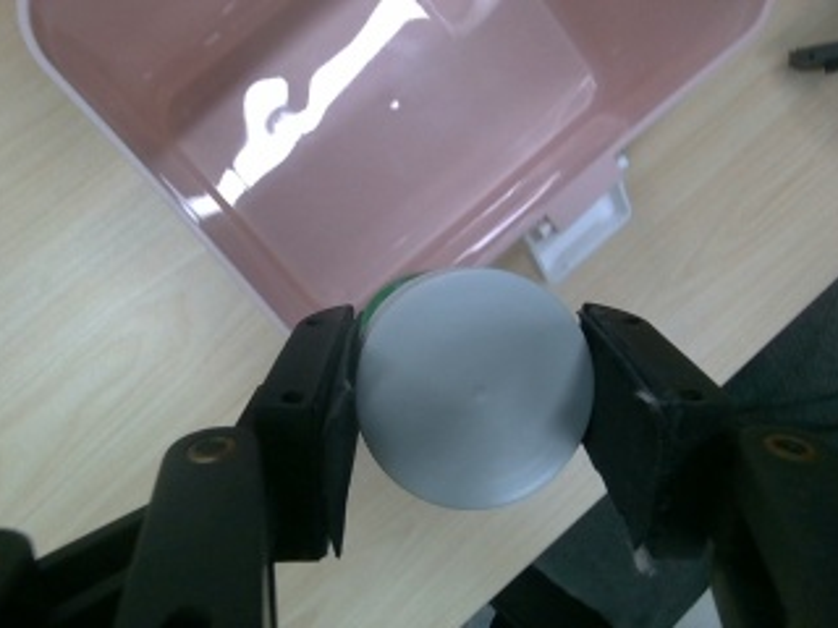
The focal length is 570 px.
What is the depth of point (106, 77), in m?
0.230
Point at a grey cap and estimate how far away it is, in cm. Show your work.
Location: (470, 385)
Edge pixels: (357, 388), (593, 388)
Span in pixels = 593 - 357 = 236 px
Real span ≈ 3.8 cm
Distance = focal length · real span / span in pixels = 570 · 3.8 / 236 = 9.2 cm
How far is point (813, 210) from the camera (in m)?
0.358
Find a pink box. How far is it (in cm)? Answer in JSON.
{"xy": [409, 119], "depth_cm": 30.7}
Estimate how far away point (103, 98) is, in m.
0.202
